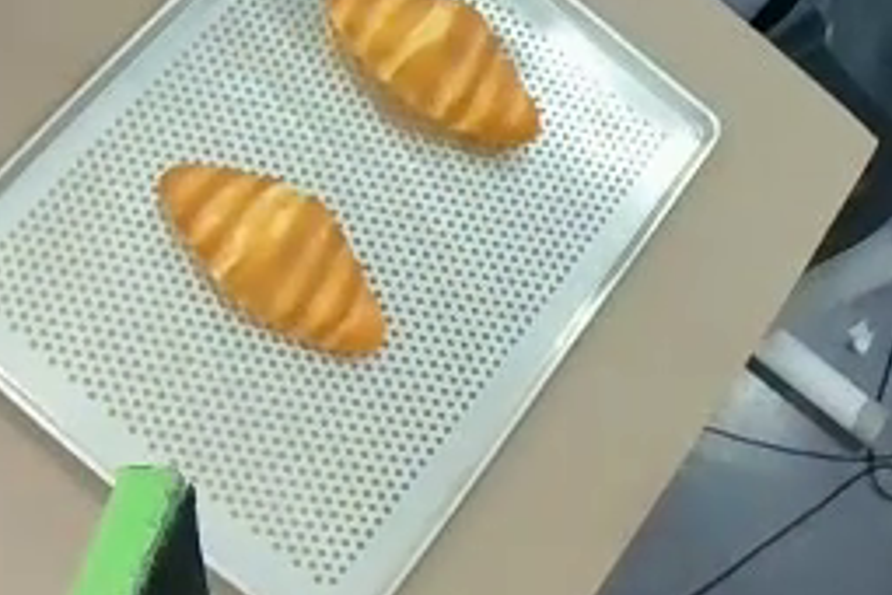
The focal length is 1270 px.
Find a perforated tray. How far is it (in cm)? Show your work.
Pixel: (327, 463)
Edge pixels: (117, 52), (531, 397)
Apparent size = √((531 - 117)² + (397 - 52)²) = 539 px
Physical size ≈ 30.9 cm
Depth = focal length × physical size / apparent size = 1270 × 30.9 / 539 = 72.8 cm
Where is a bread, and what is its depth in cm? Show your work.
Pixel: (264, 239)
Edge pixels: (211, 164), (353, 355)
Apparent size = √((353 - 211)² + (355 - 164)²) = 238 px
Physical size ≈ 12.8 cm
Depth = focal length × physical size / apparent size = 1270 × 12.8 / 238 = 68.3 cm
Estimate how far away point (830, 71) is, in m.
1.465
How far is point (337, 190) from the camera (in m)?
0.721
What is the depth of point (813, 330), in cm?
178.2
